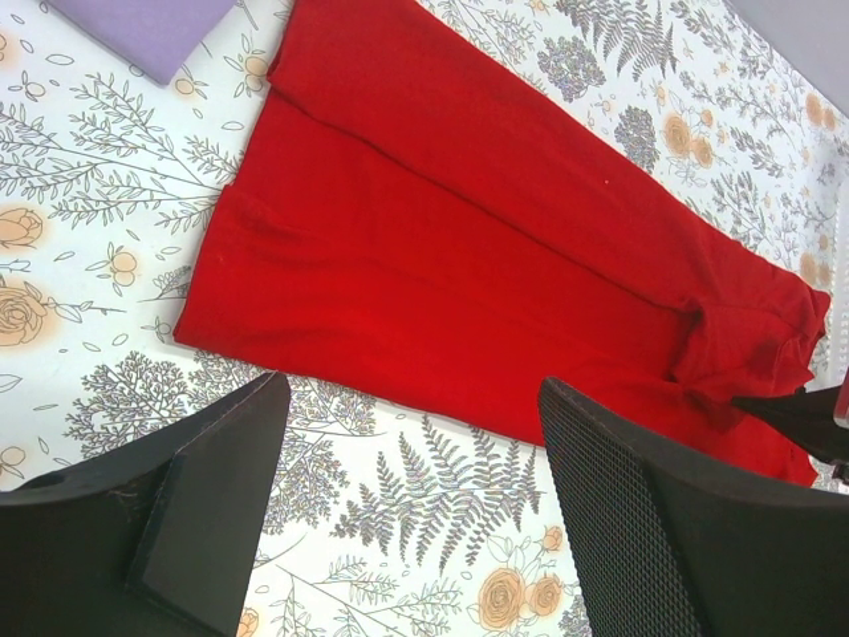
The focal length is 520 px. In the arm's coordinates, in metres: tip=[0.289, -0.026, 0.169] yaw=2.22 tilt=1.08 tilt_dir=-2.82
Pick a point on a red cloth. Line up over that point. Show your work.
Red cloth: at (426, 242)
Where the gripper would land: (264, 383)
Error right in the picture ≈ 0.097 m
Error up in the picture ≈ 0.090 m
Picture right, in the arm's axes = (cos(yaw), sin(yaw)) = (cos(2.22), sin(2.22)) = (-0.605, 0.797)
Picture up, in the arm's axes = (-sin(yaw), cos(yaw)) = (-0.797, -0.605)
Move = error right * picture right + error up * picture up = 0.097 * (-0.605, 0.797) + 0.090 * (-0.797, -0.605) = (-0.130, 0.023) m
Target = tip + move = (0.289, -0.026) + (-0.130, 0.023) = (0.159, -0.003) m
Distance to move = sqrt((-0.130)^2 + 0.023^2) = 0.132 m
Already lined up (within 0.02 m)? 0.132 >= 0.02, so no
